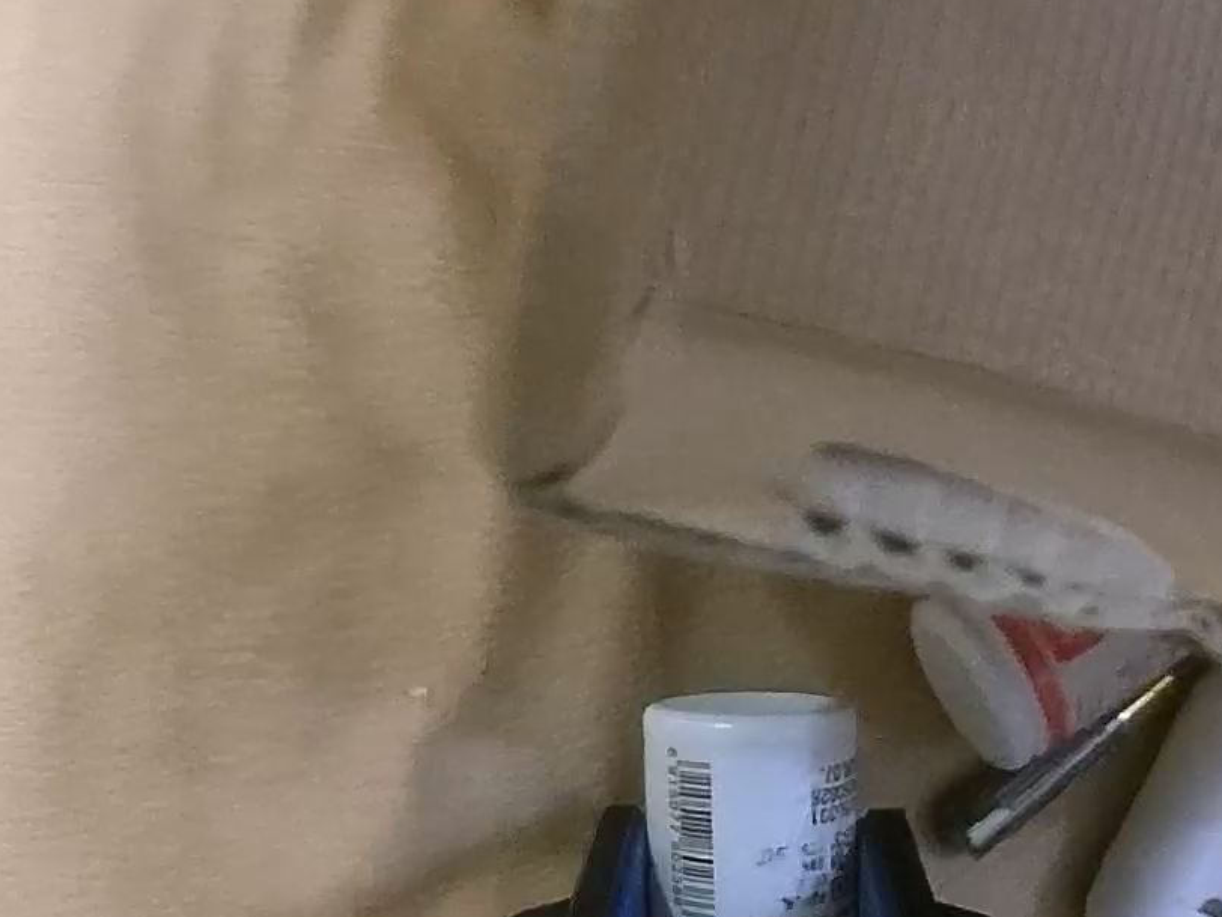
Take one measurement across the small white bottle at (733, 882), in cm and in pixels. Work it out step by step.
Actual size ≈ 2.3 cm
Opposite edges: (655, 882), (852, 882)
Size in the image = 852 - 655 = 197 px
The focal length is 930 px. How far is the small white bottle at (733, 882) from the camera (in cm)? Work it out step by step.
Depth = focal length * actual size / size in the image = 930 * 2.3 / 197 = 10.9 cm
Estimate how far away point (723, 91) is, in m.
0.12
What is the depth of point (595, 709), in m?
0.12
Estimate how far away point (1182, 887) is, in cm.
12.1
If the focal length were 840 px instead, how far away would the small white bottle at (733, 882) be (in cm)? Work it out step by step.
Depth = focal length * actual size / size in the image = 840 * 2.3 / 197 = 9.8 cm
